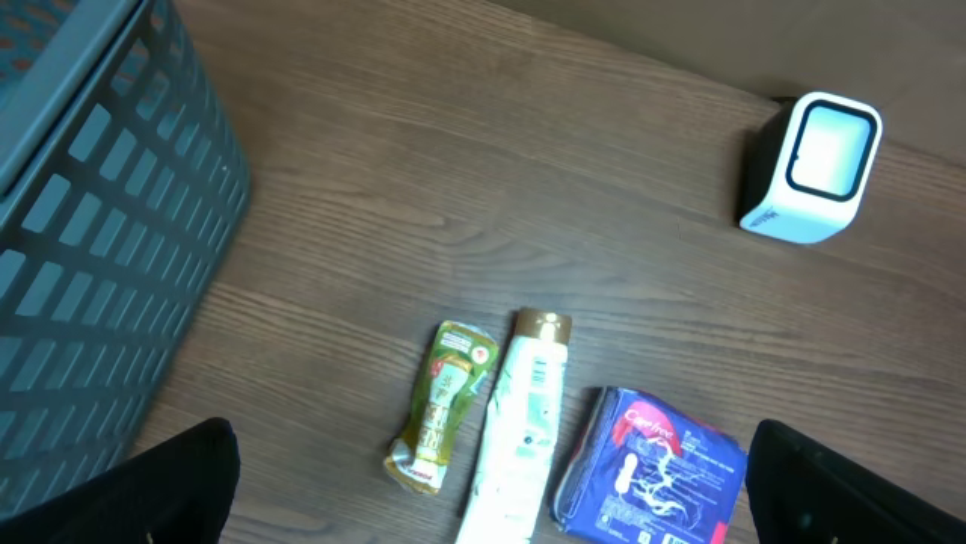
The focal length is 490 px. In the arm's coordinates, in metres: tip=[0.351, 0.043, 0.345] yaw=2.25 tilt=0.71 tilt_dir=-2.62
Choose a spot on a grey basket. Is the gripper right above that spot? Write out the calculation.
Grey basket: at (126, 186)
Where the gripper would land: (430, 406)
Offset right in the image: about -0.170 m
Offset up in the image: about 0.114 m
Image right, in the arm's axes = (cos(yaw), sin(yaw)) = (cos(2.25), sin(2.25)) = (-0.628, 0.778)
Image up, in the arm's axes = (-sin(yaw), cos(yaw)) = (-0.778, -0.628)
Move = offset right * image right + offset up * image up = -0.170 * (-0.628, 0.778) + 0.114 * (-0.778, -0.628) = (0.018, -0.204) m
Goal = tip + move = (0.351, 0.043) + (0.018, -0.204) = (0.369, -0.161) m
Distance to move = sqrt(0.018^2 + (-0.204)^2) = 0.205 m
Lined up (within 0.02 m)? 0.205 >= 0.02, so no
